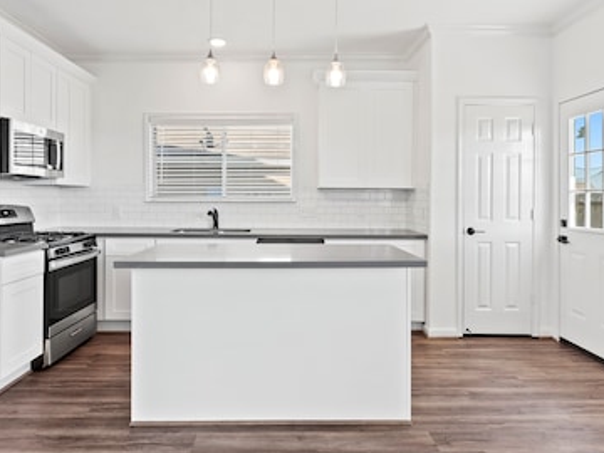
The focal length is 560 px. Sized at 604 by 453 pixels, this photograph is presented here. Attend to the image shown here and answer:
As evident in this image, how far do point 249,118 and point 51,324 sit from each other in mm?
2742

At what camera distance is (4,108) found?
380 cm

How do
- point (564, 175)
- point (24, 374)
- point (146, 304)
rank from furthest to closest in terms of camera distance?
point (564, 175), point (24, 374), point (146, 304)

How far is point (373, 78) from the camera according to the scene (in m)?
5.26

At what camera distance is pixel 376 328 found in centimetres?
303

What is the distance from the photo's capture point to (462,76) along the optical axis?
4785 mm

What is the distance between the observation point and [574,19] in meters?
4.33

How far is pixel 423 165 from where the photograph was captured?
5.09 meters

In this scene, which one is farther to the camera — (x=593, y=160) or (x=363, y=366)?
(x=593, y=160)

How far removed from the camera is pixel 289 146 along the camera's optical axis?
5.71 meters

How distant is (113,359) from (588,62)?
13.9 ft

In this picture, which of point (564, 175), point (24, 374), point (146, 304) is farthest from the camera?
point (564, 175)

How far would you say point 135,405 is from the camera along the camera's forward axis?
2.98 m

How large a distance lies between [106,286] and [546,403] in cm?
361

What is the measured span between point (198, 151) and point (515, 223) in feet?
10.2

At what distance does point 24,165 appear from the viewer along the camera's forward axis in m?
4.00

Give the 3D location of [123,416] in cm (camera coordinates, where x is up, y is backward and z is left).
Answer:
(-104, -311, 98)

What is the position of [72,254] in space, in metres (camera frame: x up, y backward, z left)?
(-0.21, -4.39, 1.81)

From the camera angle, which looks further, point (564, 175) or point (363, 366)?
point (564, 175)

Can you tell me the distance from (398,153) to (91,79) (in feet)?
10.2

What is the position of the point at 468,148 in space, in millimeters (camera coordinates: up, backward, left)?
(685, -4849, -1447)

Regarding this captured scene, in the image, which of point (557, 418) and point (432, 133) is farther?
point (432, 133)

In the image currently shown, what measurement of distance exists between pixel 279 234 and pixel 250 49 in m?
1.81
